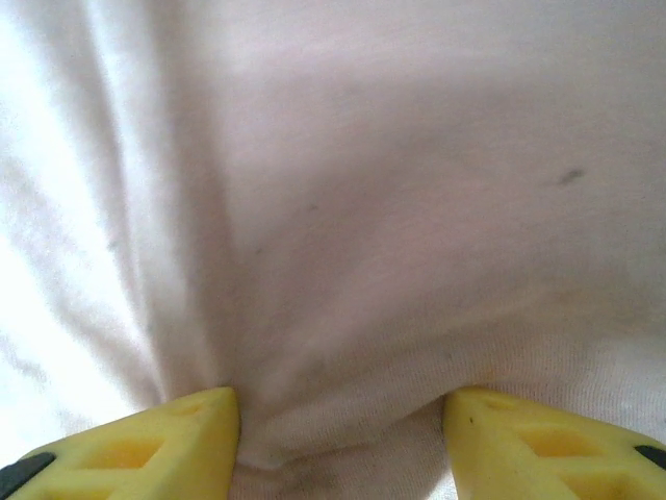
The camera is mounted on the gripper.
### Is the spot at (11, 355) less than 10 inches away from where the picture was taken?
yes

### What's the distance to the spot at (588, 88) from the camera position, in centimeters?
7.5

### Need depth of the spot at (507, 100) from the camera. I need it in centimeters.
7.7

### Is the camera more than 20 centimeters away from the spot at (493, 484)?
no

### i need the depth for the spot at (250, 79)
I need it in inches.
3.2

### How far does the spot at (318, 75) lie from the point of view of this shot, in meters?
0.079

